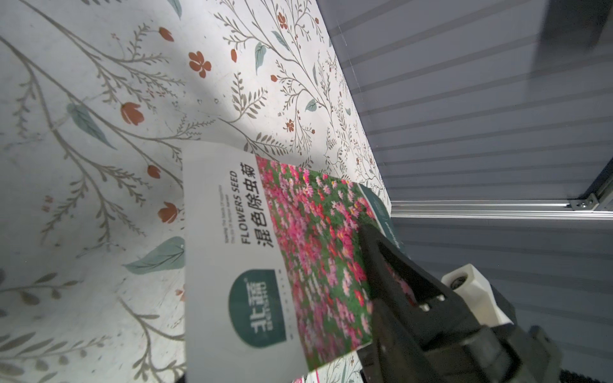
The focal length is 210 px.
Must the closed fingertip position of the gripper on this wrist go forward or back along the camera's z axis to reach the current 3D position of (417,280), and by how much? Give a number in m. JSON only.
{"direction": "forward", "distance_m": 0.049}

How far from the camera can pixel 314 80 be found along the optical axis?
0.293 m

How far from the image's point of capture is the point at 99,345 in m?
0.105

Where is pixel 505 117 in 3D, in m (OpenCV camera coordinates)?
(0.377, -0.131, 0.405)

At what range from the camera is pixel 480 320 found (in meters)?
0.154

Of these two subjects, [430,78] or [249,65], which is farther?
[430,78]

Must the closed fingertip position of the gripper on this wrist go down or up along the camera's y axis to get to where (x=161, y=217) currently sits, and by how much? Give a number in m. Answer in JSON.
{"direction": "up", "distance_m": 0.035}

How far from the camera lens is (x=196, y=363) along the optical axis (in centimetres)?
6.0

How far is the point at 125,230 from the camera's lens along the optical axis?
115 millimetres

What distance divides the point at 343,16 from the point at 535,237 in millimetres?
656

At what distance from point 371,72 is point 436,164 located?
28.9 cm

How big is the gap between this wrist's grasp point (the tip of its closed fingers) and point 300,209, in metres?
0.051

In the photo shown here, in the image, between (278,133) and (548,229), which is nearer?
(278,133)

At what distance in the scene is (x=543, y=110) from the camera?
0.376 metres

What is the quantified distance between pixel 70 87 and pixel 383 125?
0.504 meters

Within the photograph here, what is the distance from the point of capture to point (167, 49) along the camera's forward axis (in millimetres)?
136

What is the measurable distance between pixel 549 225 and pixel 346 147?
0.573 meters

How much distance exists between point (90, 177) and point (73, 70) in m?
0.047

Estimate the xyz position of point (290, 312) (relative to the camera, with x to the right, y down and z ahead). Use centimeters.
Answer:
(-0.6, 4.6, 8.6)

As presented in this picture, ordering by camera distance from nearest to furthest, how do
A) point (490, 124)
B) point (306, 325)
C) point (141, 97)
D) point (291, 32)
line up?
point (306, 325) → point (141, 97) → point (291, 32) → point (490, 124)

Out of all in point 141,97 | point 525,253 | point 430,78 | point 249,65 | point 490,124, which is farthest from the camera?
point 525,253

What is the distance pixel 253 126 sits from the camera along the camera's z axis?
19.5 cm

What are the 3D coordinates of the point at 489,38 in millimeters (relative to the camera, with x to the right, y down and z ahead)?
(273, -214, 320)

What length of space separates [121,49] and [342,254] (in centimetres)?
16.3

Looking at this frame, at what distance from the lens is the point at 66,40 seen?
0.099 meters

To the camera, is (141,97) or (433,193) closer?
(141,97)

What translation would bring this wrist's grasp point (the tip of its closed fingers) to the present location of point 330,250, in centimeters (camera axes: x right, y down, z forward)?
(1.4, -1.8, 3.0)
